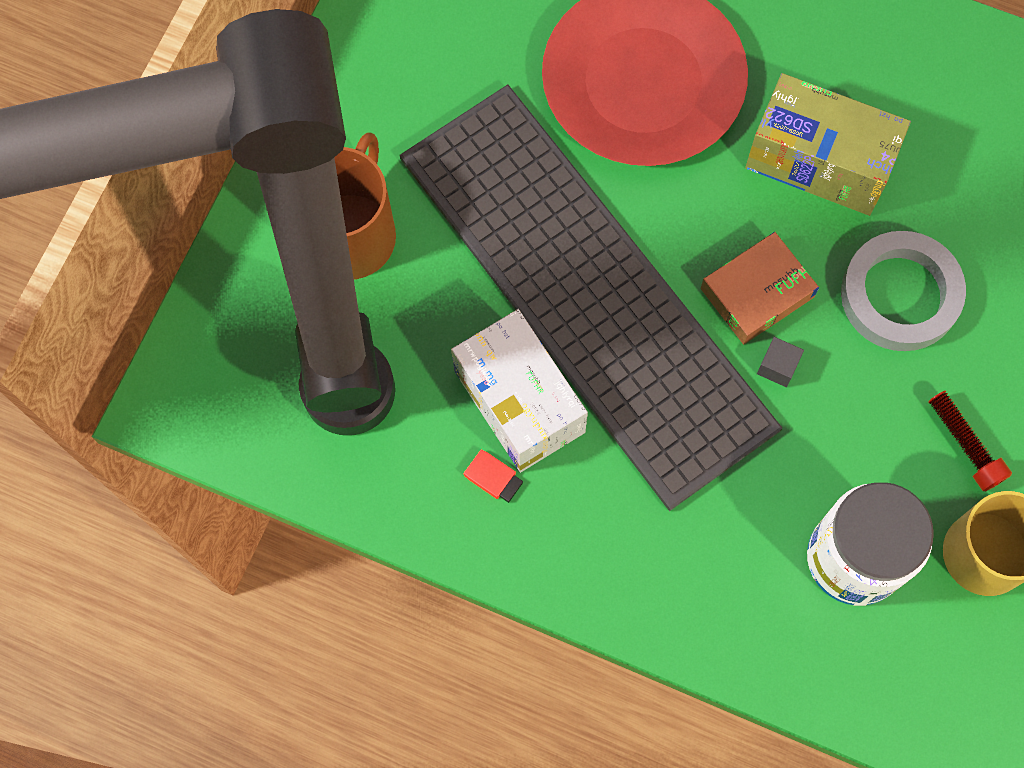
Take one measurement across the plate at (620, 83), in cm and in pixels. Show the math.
Physical span ≈ 20.0 cm
Edges: (543, 83), (747, 83)
Span in the image = 747 - 543 = 204 px
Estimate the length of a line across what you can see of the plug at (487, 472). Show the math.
Physical span ≈ 4.8 cm
Edges: (472, 462), (515, 491)
Span in the image = √((515 - 472)² + (491 - 462)²) = 52 px
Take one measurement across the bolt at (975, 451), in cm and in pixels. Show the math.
Physical span ≈ 9.6 cm
Edges: (937, 395), (998, 483)
Span in the image = √((998 - 937)² + (483 - 395)²) = 107 px
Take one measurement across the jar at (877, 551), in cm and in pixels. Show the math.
Physical span ≈ 8.5 cm
Edges: (833, 506), (907, 581)
Span in the image = √((907 - 833)² + (581 - 506)²) = 105 px
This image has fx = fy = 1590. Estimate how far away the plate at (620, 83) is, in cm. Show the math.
Distance from the camera = focal length × physical span / span in the image = 1590 × 20.0 / 204 = 155.9 cm
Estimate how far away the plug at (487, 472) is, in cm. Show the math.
Distance from the camera = focal length × physical span / span in the image = 1590 × 4.8 / 52 = 146.8 cm
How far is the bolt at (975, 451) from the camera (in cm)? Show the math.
Distance from the camera = focal length × physical span / span in the image = 1590 × 9.6 / 107 = 142.7 cm
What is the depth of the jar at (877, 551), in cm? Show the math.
Distance from the camera = focal length × physical span / span in the image = 1590 × 8.5 / 105 = 128.7 cm
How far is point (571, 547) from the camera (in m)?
1.447
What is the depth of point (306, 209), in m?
1.028
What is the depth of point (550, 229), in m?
1.520
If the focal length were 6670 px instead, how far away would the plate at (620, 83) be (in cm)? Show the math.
Distance from the camera = focal length × physical span / span in the image = 6670 × 20.0 / 204 = 653.9 cm
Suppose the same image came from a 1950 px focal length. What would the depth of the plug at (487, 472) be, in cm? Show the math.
Distance from the camera = focal length × physical span / span in the image = 1950 × 4.8 / 52 = 180.0 cm
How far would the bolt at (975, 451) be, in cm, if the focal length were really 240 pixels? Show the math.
Distance from the camera = focal length × physical span / span in the image = 240 × 9.6 / 107 = 21.5 cm
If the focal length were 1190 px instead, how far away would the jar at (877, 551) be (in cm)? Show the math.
Distance from the camera = focal length × physical span / span in the image = 1190 × 8.5 / 105 = 96.3 cm
